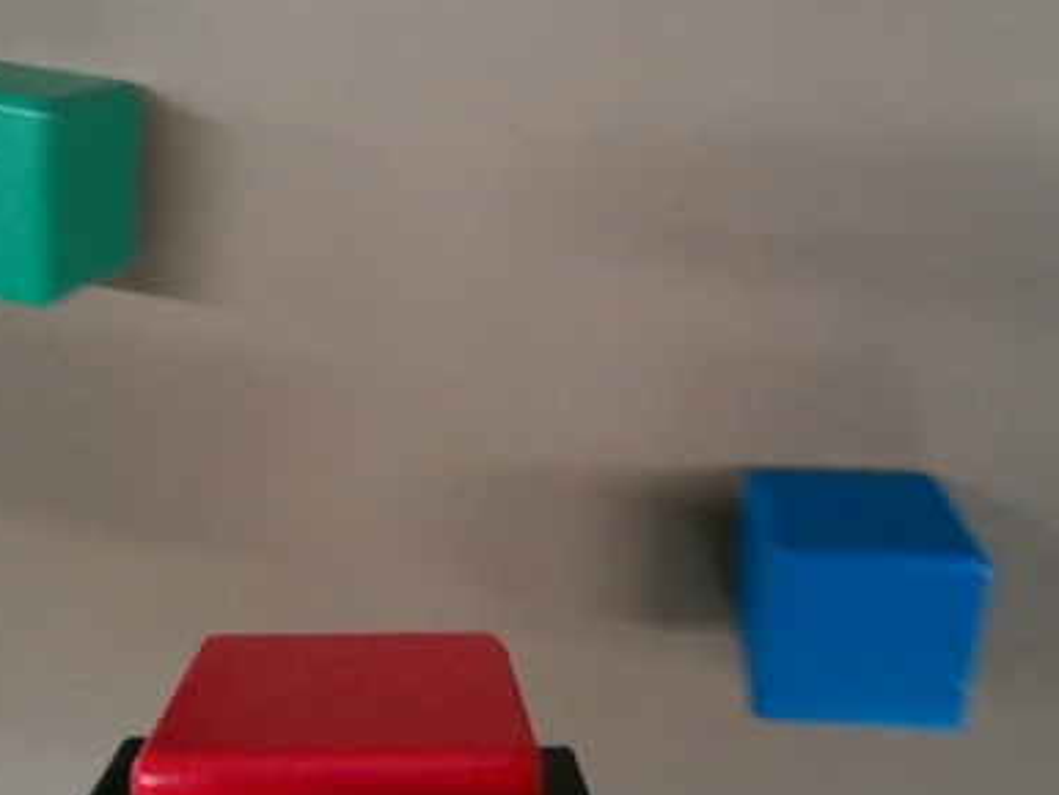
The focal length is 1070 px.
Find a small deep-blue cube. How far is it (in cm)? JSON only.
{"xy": [865, 573], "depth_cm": 24.3}
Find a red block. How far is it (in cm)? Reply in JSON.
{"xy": [339, 788], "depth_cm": 12.6}
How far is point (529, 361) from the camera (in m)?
0.285
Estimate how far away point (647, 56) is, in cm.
25.3
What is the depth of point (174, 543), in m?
0.323
